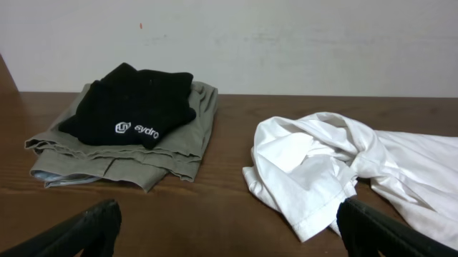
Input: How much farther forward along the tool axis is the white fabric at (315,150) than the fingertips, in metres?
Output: The white fabric at (315,150): 0.230 m.
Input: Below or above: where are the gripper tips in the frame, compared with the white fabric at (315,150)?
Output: In the frame, the gripper tips are below the white fabric at (315,150).
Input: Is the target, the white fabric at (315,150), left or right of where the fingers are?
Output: Right, I think.
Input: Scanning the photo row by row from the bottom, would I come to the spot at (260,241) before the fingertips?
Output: Yes.
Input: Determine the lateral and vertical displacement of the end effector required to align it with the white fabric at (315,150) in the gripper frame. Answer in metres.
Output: Move the gripper 0.129 m to the right and 0.112 m down.
